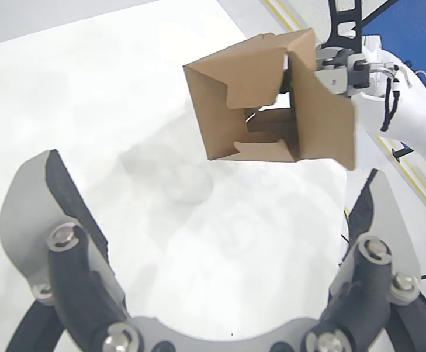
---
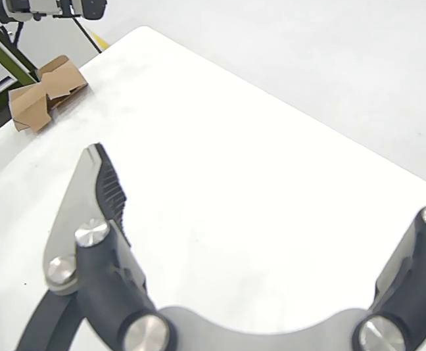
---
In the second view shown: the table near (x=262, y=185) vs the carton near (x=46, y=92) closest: the table
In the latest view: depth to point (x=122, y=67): 25.9 inches
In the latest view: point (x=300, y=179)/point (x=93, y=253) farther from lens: point (x=300, y=179)
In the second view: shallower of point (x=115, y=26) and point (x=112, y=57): point (x=112, y=57)
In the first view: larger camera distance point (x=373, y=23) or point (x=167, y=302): point (x=373, y=23)
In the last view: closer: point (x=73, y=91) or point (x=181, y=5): point (x=73, y=91)
